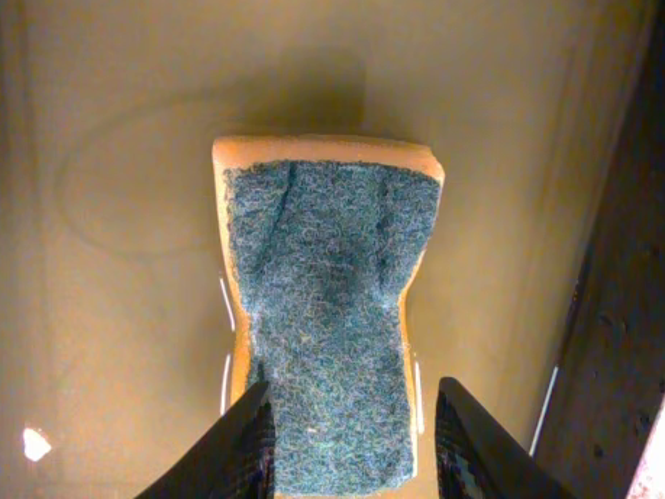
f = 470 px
Input: How far above or below the gripper's pointing line does the sponge sit in the in-hand camera in m? Positive means up.
Output: 0.034
Input: My fingers vs the sponge: how far apart, left to right in m? Use signs: + is right.
Output: -0.006
Input: How far does the TCP still need to travel forward to reach the level of the sponge in m?
Output: 0.027
